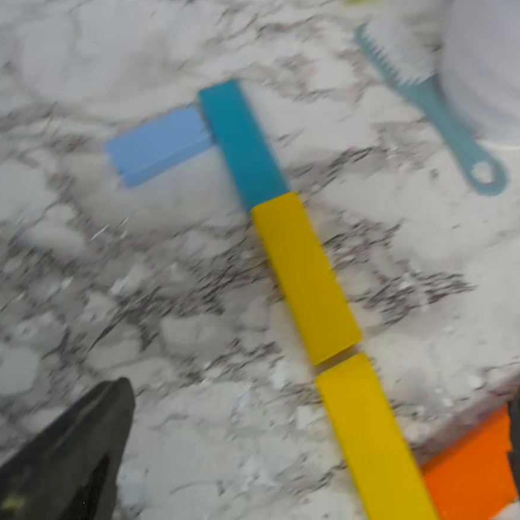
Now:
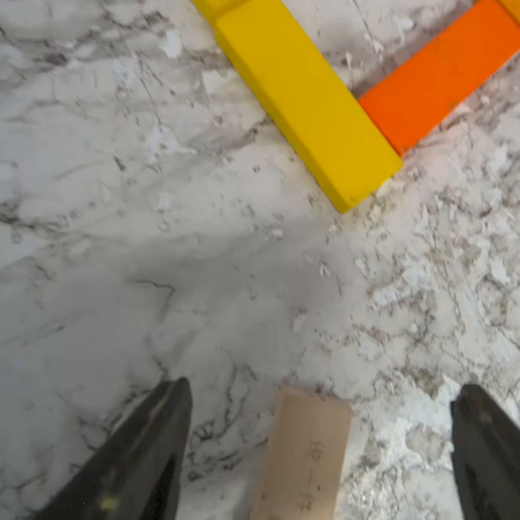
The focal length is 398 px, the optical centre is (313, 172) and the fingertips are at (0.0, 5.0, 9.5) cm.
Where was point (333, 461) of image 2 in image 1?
out of view
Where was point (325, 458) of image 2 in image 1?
out of view
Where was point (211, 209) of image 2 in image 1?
out of view
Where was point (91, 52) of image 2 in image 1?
[219, 373]
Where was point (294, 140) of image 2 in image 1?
[362, 498]
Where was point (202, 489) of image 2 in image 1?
out of view
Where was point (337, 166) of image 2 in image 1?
out of view
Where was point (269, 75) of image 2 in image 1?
[350, 438]
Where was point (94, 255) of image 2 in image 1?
out of view
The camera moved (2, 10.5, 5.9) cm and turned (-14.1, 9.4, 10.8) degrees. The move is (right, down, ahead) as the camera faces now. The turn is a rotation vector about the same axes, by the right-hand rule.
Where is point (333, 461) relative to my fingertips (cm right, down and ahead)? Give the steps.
In image 1: out of view, so can't triangulate
Depth: about 13.6 cm
Right of the camera: about 0.7 cm
Down from the camera: about 9.2 cm
Offset = (right, down, depth) - fingertips = (0.7, 9.2, 13.6) - (0.0, 5.0, 9.5) = (0.7, 4.2, 4.1) cm
If I closed now, would that point be between the fingertips? no
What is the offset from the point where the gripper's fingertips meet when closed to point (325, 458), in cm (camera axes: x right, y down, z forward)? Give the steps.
In image 1: out of view, so can't triangulate
Depth: about 13.6 cm
Right of the camera: about 0.4 cm
Down from the camera: about 9.1 cm
Offset = (right, down, depth) - fingertips = (0.4, 9.1, 13.6) - (0.0, 5.0, 9.5) = (0.4, 4.1, 4.1) cm
If I closed now, would that point be between the fingertips? no
